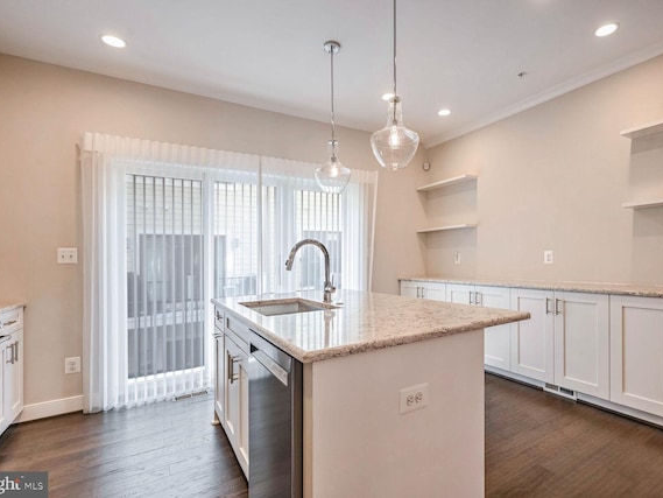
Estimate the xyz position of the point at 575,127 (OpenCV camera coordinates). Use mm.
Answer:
(2239, -1114, 3087)

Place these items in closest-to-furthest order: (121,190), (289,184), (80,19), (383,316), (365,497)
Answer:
(365,497) → (383,316) → (80,19) → (121,190) → (289,184)

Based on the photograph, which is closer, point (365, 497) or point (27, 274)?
point (365, 497)

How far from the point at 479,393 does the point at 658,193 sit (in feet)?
7.93

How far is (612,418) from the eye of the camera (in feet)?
8.09

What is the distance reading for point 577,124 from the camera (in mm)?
3068

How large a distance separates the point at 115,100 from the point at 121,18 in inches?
34.1

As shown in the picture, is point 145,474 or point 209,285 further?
point 209,285

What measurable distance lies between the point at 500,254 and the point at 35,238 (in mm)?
4281

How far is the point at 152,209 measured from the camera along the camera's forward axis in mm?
2974

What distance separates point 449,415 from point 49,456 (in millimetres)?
2396

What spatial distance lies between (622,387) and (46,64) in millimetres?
5004

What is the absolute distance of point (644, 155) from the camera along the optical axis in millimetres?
2661

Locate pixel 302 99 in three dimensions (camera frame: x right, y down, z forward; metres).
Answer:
(-0.29, -1.51, 3.47)

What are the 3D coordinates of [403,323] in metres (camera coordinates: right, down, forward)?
(0.30, 0.31, 1.41)

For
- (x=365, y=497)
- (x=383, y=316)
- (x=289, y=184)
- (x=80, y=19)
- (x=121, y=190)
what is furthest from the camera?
(x=289, y=184)

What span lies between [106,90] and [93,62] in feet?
0.71

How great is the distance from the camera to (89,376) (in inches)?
109

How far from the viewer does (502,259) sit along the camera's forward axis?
3724 mm

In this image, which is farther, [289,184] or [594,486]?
[289,184]

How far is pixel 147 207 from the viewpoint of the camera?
2.96 metres

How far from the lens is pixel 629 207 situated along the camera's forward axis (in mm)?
2645

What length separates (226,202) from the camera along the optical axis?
3283 mm
